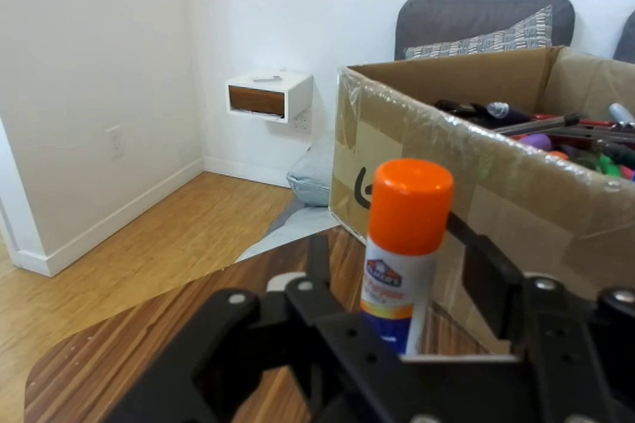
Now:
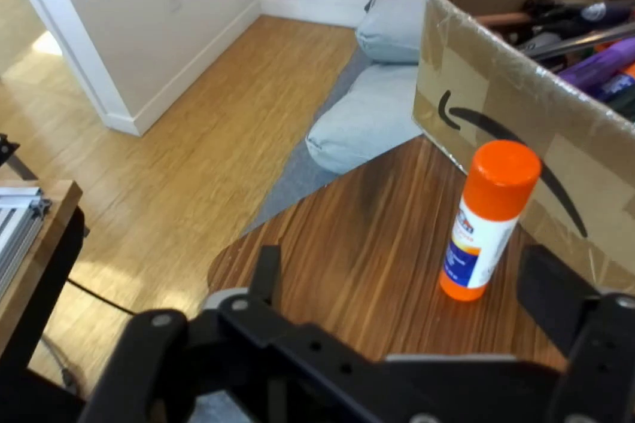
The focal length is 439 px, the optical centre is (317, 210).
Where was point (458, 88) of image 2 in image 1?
[373, 161]
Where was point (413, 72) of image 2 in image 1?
hidden
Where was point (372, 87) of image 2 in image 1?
[301, 224]
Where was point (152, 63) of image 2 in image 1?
[81, 204]
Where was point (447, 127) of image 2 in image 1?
[363, 210]
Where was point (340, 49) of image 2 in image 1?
[276, 206]
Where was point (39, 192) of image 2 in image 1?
out of view
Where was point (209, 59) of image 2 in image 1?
[145, 206]
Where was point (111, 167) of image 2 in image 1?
[6, 310]
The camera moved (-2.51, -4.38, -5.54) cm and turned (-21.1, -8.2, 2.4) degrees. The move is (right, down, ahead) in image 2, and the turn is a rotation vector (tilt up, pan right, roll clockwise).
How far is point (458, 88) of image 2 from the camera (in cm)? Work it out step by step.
Same point in image 1: (373, 161)
Lens distortion: small
With the camera's turn undone = (373, 161) rotated by (21.1, 8.2, -2.4) degrees = (444, -27)
Shift in y = -27 - 88 = -115 px
Pixels from centre = -27 - 210 = -237 px
Depth = (focal length × move down - pixels from centre × move ahead) / shift = (439 × (-4.38) - (-237) × (-5.54)) / (-115) = (-1922.82 - 1312.98) / (-115) = -3235.8 / (-115) = 28.1 cm
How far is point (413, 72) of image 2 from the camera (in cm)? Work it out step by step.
Same point in image 1: hidden, so can't triangulate
Depth ≈ 92.3 cm
